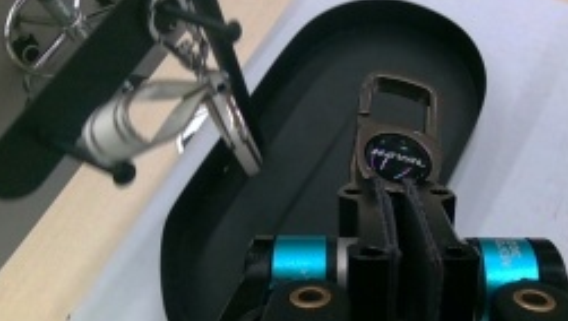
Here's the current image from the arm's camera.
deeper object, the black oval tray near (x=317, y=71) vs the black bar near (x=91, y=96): the black oval tray
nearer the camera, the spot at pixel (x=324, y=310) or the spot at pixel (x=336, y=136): the spot at pixel (x=324, y=310)
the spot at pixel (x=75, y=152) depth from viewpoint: 179 mm
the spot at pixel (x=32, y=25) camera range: 1355 mm
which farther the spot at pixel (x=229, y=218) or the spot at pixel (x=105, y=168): the spot at pixel (x=229, y=218)
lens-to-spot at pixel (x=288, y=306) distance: 69 mm
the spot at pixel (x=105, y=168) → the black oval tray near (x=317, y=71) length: 262 mm
